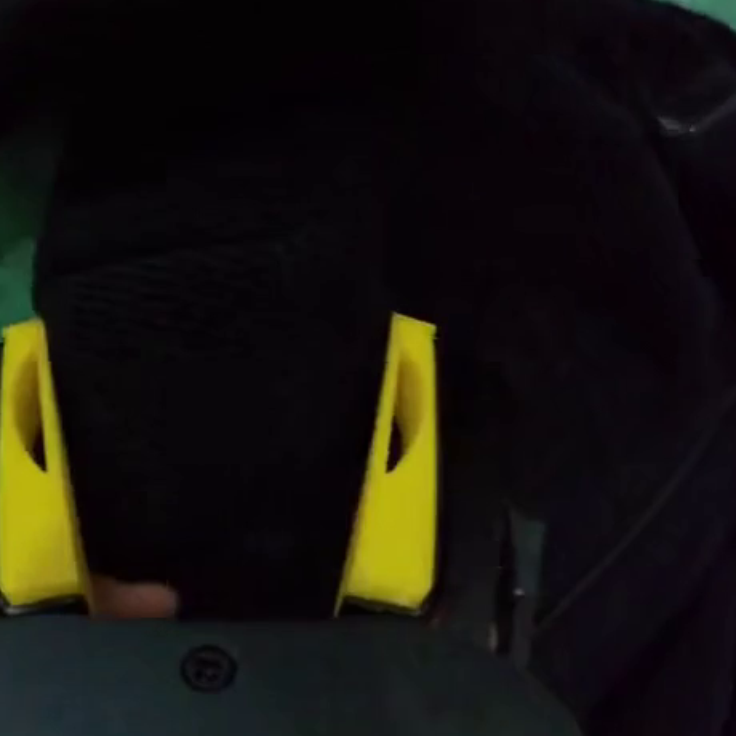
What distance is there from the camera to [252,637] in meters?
0.05

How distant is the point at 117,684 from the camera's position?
4.2 cm

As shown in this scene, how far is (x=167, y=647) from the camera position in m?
0.05

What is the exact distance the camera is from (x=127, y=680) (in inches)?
1.67

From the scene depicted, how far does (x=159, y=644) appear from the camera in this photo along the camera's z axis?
47 mm
